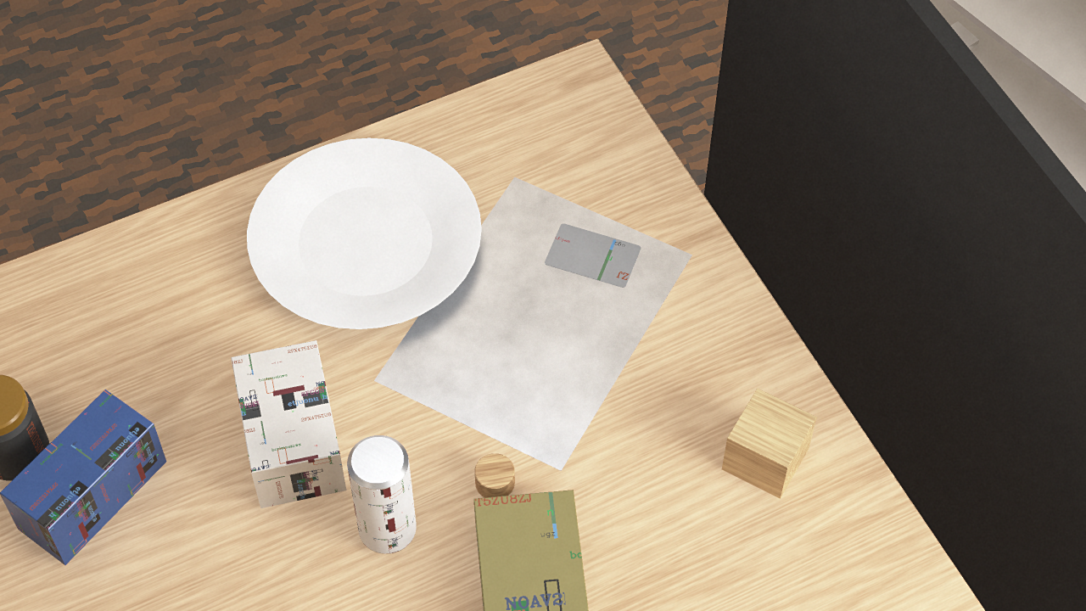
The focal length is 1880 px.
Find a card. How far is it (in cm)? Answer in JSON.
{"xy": [592, 255], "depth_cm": 190.0}
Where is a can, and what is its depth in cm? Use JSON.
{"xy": [382, 494], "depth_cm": 161.7}
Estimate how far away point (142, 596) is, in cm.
169.5
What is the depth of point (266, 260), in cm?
187.7
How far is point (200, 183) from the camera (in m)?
2.702
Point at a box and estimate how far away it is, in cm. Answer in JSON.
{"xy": [288, 424], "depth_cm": 171.1}
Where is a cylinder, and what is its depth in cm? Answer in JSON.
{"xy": [495, 475], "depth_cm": 173.6}
